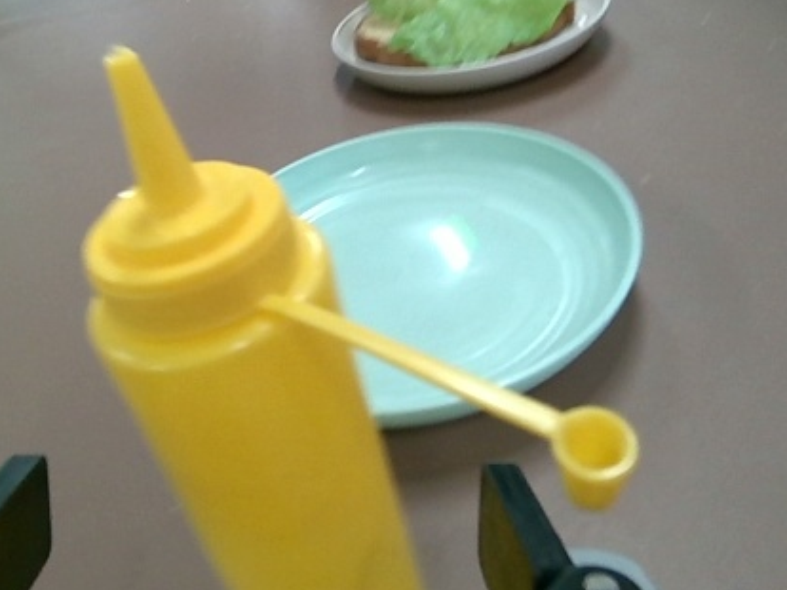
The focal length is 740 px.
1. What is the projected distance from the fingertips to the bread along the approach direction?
~39.4 cm
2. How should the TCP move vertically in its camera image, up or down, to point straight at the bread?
up
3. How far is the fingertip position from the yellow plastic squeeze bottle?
~4.8 cm
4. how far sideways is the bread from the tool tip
5.3 cm right
